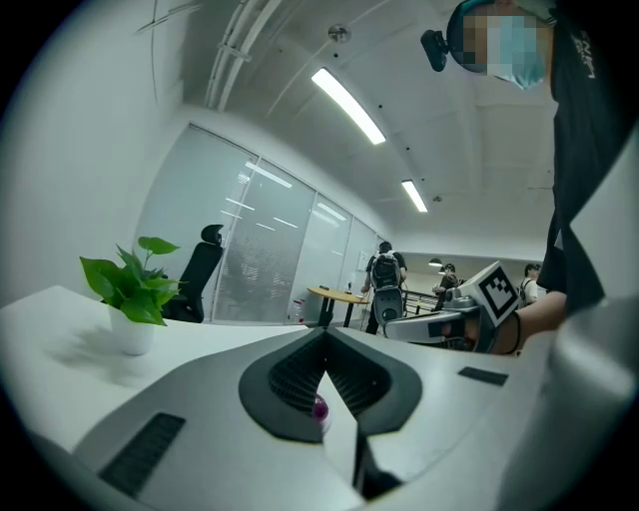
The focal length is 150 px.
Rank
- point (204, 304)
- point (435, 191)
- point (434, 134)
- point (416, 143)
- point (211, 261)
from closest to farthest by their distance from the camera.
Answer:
point (211, 261), point (204, 304), point (434, 134), point (416, 143), point (435, 191)

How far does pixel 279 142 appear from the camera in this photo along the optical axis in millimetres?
2059

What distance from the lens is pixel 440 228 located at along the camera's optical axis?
11.246 ft

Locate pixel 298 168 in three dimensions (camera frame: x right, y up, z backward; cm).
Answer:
(-39.0, 145.4, -231.3)

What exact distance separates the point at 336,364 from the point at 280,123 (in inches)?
120.06

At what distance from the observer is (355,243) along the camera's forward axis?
10.925ft

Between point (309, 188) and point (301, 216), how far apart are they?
1.762 feet

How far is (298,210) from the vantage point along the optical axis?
236.4 centimetres

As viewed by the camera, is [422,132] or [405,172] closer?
[422,132]

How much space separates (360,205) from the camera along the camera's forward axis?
339.7 cm

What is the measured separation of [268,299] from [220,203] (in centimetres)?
148.0

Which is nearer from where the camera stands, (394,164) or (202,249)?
(202,249)

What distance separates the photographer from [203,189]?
1.482 metres

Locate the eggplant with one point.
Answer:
(321,407)

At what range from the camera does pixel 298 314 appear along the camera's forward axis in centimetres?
239.6

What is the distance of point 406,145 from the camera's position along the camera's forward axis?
233.1cm

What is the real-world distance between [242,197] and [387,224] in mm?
3868

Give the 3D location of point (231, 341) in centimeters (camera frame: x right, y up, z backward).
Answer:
(-24.6, -23.8, -34.2)
